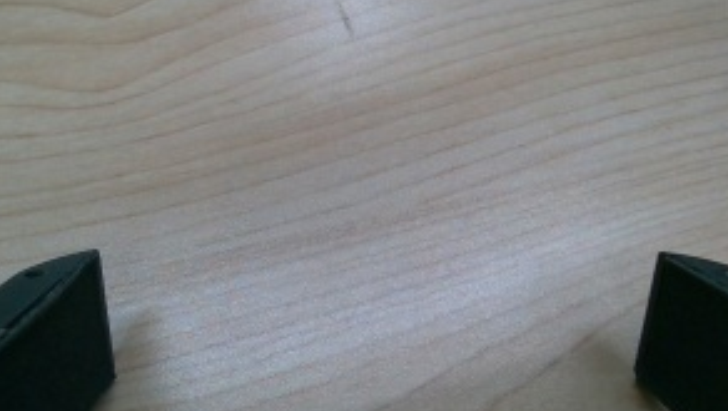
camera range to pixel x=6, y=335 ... 6.0 cm.
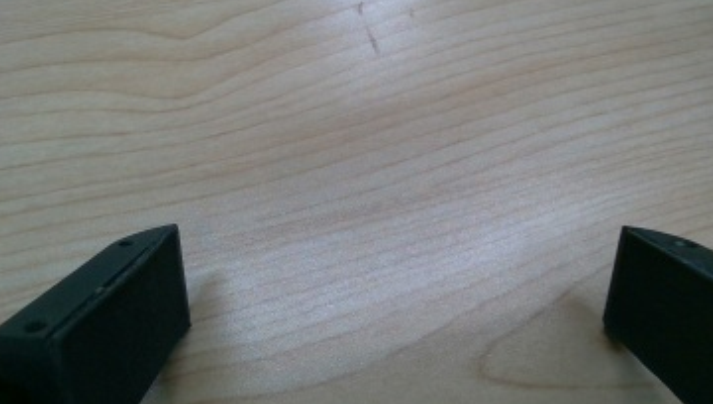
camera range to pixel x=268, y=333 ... 9.5 cm.
